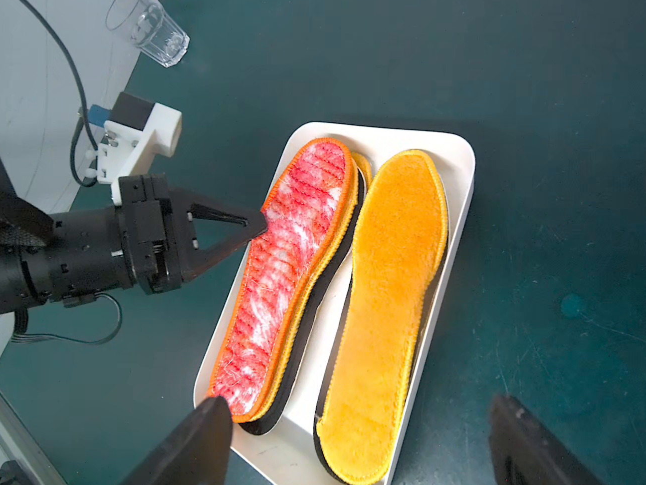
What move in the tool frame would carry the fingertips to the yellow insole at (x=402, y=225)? right 4.3 cm; down 2.9 cm; forward 18.3 cm
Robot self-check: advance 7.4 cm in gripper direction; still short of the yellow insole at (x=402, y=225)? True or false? true
